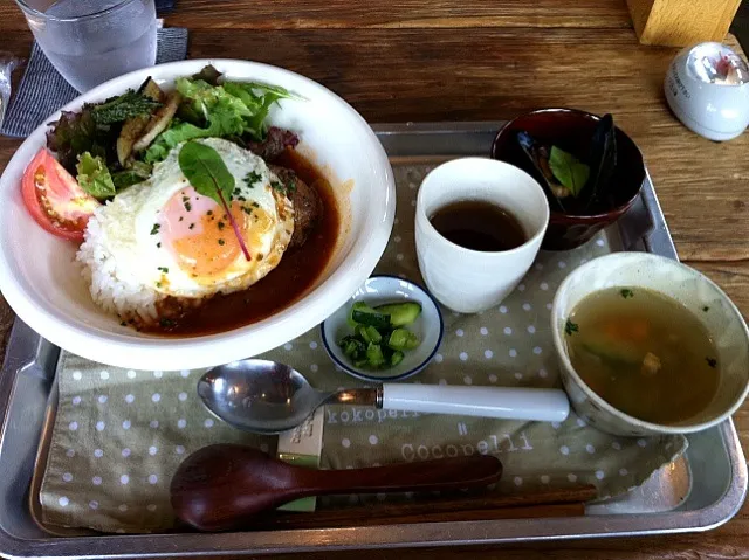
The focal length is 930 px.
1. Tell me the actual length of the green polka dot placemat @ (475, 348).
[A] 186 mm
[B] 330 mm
[B] 330 mm
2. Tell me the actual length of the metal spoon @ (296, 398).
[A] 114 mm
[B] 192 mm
[B] 192 mm
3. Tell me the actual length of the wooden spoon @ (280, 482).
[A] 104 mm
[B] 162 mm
[B] 162 mm
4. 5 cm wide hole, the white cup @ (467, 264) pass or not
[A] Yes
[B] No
[B] No
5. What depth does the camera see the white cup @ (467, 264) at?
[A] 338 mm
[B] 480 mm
[B] 480 mm
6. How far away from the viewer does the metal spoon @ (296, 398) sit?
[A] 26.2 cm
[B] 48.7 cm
[B] 48.7 cm
